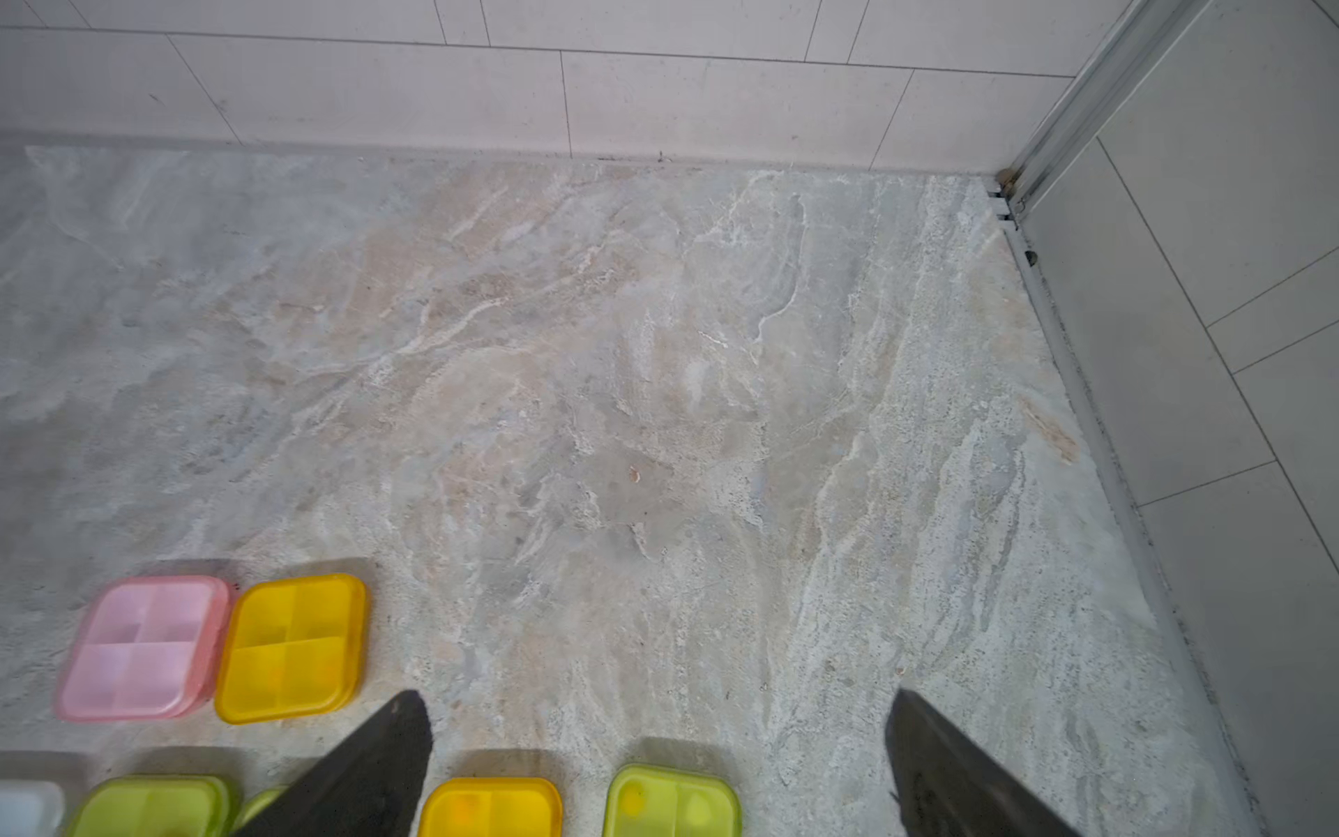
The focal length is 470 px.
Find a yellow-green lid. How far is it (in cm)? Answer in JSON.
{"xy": [662, 803], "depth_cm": 25.0}
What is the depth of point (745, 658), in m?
0.29
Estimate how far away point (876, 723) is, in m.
0.28
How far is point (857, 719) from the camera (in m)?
0.28
